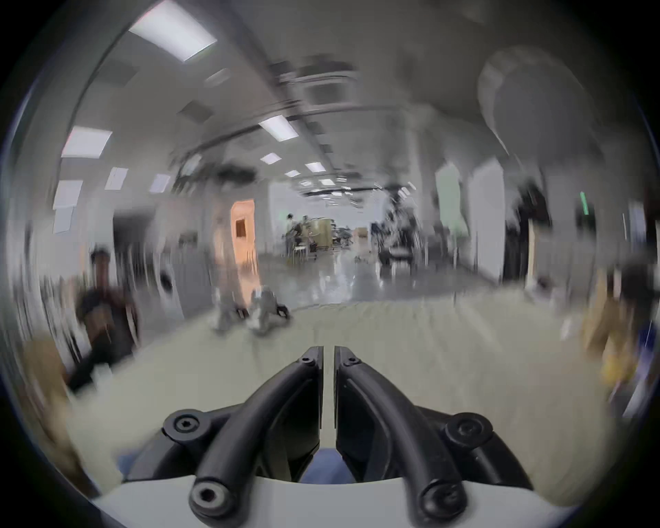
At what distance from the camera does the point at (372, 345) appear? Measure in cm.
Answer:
Roughly 59.5 centimetres.
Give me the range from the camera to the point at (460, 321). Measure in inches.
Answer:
The camera is 25.0 inches from the point at (460, 321).
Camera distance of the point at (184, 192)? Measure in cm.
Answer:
499.5 centimetres from the camera.
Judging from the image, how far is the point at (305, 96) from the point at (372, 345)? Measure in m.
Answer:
My estimate is 3.738 metres.
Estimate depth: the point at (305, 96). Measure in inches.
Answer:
Maybe 99.0 inches.
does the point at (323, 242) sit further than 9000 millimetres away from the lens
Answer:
nope
